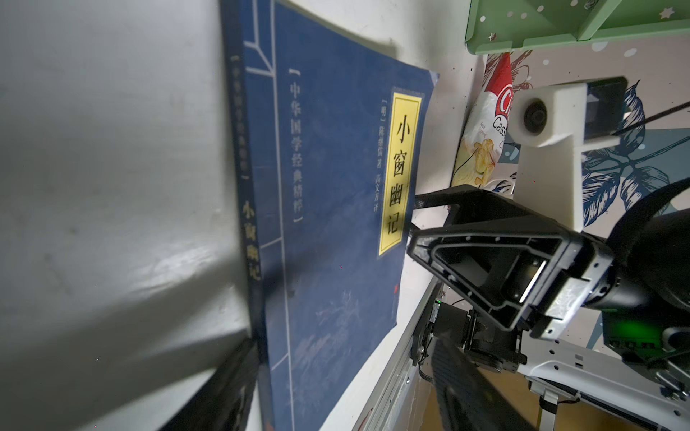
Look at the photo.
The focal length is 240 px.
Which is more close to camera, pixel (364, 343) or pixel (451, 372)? Pixel (451, 372) is closer to the camera.
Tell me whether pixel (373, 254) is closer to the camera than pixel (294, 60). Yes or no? no
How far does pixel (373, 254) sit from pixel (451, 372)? That's roughly 7.9 cm.
